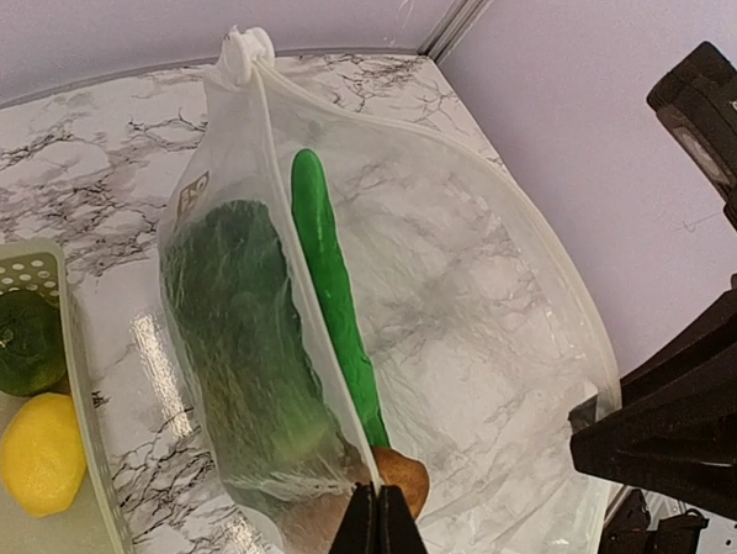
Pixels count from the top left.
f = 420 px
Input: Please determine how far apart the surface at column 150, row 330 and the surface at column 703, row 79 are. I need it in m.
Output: 0.348 m
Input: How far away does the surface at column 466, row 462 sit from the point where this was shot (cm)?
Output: 35.9 cm
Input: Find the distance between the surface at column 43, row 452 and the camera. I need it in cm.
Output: 18.5 cm
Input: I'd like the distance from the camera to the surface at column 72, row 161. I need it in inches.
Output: 12.3 in
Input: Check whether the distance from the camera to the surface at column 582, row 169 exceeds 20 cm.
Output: yes
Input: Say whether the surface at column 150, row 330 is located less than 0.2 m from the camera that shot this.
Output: no
